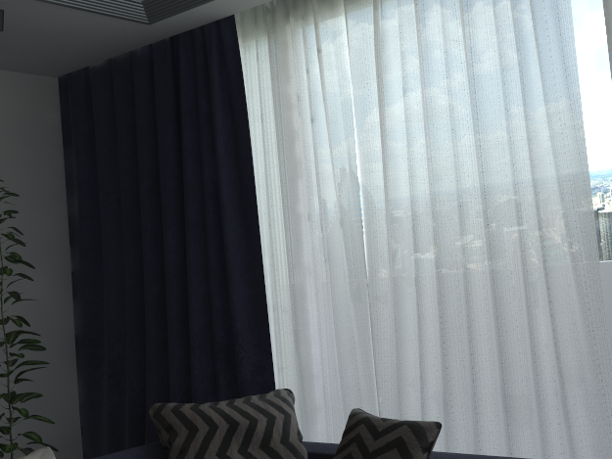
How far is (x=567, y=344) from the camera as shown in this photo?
3.39 m

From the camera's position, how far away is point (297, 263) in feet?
14.0

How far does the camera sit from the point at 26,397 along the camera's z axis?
451 cm

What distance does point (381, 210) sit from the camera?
13.1 feet

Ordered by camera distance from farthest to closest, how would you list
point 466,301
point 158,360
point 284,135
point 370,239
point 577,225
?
point 158,360, point 284,135, point 370,239, point 466,301, point 577,225

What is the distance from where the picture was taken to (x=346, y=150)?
410cm

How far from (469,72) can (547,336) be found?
113 centimetres

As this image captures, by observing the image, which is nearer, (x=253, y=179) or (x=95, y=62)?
(x=253, y=179)

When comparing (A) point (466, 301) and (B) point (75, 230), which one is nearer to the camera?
(A) point (466, 301)

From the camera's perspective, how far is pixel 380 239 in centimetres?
399

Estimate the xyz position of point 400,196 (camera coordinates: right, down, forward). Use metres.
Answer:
(0.43, -0.15, 3.90)

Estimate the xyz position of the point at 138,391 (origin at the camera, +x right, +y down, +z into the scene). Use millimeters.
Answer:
(-955, 927, 4985)

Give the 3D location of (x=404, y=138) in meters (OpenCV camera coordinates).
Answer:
(0.45, -0.42, 3.92)

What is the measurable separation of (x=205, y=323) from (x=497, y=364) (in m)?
1.70

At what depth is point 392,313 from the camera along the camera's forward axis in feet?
12.7

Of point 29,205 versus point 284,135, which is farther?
point 29,205

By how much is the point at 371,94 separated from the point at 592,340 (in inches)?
58.4

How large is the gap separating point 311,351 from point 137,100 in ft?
5.84

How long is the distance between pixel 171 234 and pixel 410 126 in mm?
1569

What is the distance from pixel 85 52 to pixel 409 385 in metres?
2.63

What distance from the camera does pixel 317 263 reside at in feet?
13.8

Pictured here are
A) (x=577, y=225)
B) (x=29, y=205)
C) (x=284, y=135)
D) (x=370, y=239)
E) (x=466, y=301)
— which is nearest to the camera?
(x=577, y=225)

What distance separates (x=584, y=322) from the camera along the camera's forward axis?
3351mm
